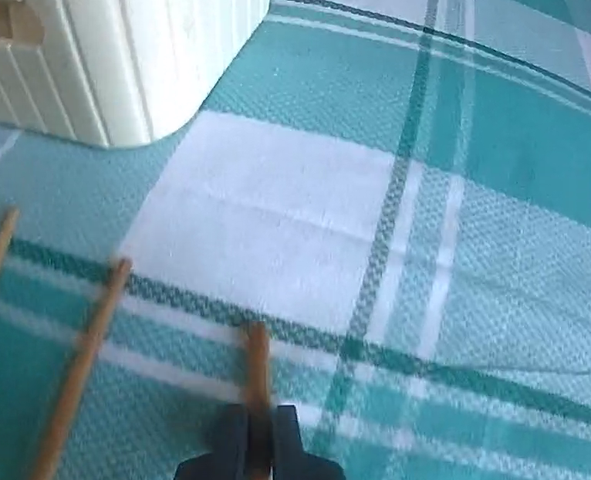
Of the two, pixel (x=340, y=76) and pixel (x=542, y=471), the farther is pixel (x=340, y=76).
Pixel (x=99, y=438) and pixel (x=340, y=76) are 17 cm apart.
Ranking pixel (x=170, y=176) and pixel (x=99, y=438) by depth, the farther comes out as pixel (x=170, y=176).
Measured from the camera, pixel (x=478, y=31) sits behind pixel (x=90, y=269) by 9 cm.
